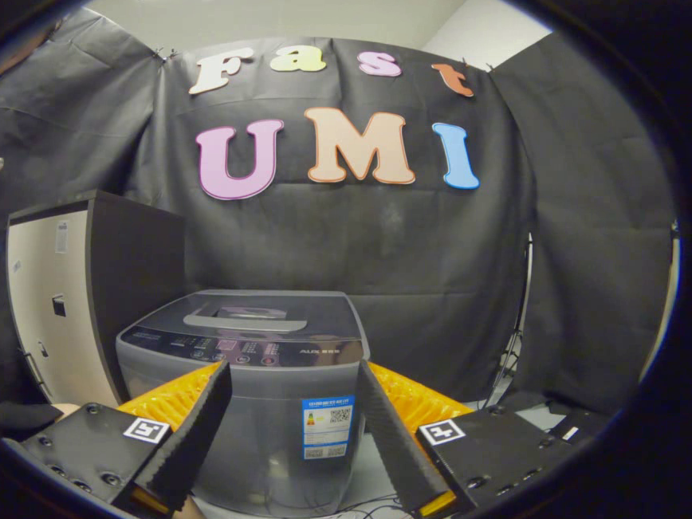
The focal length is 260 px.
Tell me how far into the scene point (x=477, y=333) sits, measured from the camera.
=> Around 832 mm
What's the depth of point (x=388, y=340) in this frame?
=> Around 785 mm
Along the viewing direction, how far away is point (x=140, y=246)?
=> Around 355 mm
Please determine how far apart point (x=216, y=102) and point (x=140, y=246) are.
=> Around 700 mm
So how much further back is point (x=264, y=274) than point (x=310, y=442), then?
=> Around 471 mm
How far into the scene is point (x=492, y=121), counting from the camera?
=> Around 804 mm
the camera and point (x=216, y=102) less than 500 mm apart? Answer yes or no.
=> No
If I drew a straight line from point (x=264, y=274) to point (x=492, y=121), how long would it be?
=> Around 1117 mm
